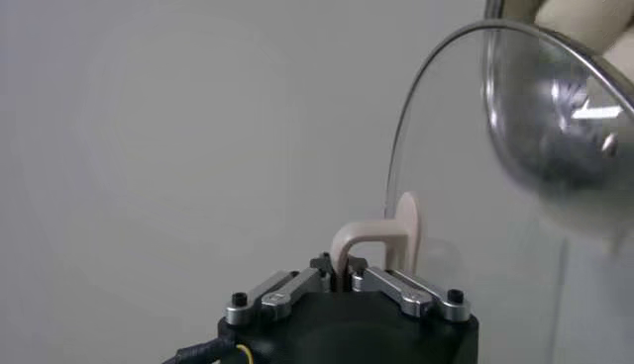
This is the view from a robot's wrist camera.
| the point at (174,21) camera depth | 55.7 cm |
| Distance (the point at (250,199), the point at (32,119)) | 46.0 cm |
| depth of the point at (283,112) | 56.0 cm |
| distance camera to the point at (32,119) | 62.5 cm |
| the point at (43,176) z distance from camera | 64.0 cm |
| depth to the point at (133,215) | 62.6 cm |
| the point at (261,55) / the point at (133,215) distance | 38.9 cm |
